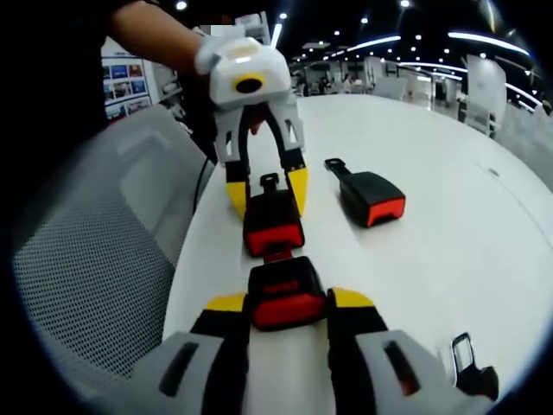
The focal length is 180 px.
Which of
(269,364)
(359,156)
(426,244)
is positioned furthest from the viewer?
(359,156)

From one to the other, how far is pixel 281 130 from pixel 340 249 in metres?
0.128

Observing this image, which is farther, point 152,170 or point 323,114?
point 323,114

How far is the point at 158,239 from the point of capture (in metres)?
0.189

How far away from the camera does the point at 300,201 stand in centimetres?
18.6

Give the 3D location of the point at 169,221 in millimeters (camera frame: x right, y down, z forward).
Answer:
(-154, 13, 216)

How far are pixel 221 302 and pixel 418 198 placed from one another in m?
0.233

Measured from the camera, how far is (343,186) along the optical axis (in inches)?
7.61

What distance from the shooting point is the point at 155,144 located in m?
0.229

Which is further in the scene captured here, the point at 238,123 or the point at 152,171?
the point at 152,171

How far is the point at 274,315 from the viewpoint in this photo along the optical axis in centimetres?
9.8

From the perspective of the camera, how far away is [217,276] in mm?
151

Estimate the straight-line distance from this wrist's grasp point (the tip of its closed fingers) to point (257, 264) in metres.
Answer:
0.043

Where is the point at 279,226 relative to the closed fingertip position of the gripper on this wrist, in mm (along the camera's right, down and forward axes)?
(-6, -51, 17)

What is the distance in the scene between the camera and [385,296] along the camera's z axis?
4.32 inches

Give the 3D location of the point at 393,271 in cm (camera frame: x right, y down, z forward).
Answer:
(9.0, 4.8, 12.4)

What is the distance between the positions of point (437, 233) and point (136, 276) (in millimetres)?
315

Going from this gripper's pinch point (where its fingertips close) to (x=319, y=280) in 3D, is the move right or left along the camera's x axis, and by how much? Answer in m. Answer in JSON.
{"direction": "right", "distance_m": 0.020}

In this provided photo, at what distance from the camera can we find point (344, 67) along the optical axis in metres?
4.180

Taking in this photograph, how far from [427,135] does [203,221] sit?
58.1cm

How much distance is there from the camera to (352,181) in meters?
0.182

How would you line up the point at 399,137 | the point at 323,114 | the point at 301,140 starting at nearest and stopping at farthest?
the point at 301,140
the point at 399,137
the point at 323,114

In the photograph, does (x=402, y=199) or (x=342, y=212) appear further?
(x=342, y=212)

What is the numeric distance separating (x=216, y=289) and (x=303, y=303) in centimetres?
8.2

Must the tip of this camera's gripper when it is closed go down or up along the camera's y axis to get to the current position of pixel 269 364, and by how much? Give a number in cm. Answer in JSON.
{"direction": "down", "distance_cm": 3.7}

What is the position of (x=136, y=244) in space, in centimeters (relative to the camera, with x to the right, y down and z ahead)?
(-16.7, 3.6, 15.7)

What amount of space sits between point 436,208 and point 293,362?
21.7 cm
